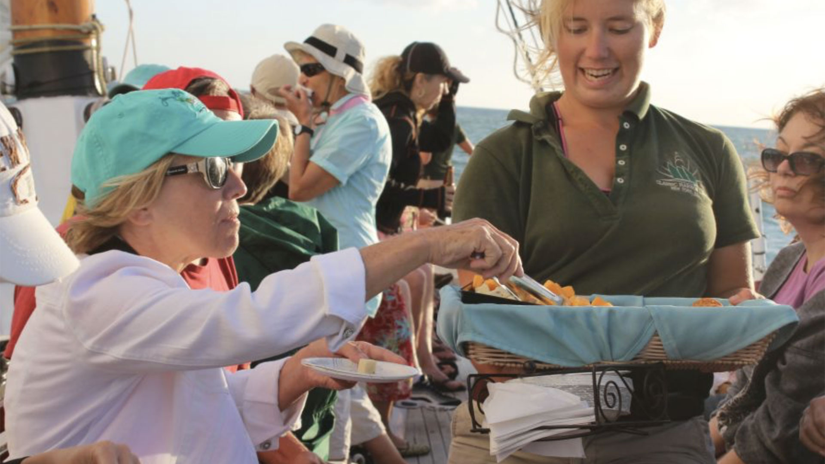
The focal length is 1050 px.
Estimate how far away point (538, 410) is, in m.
2.27
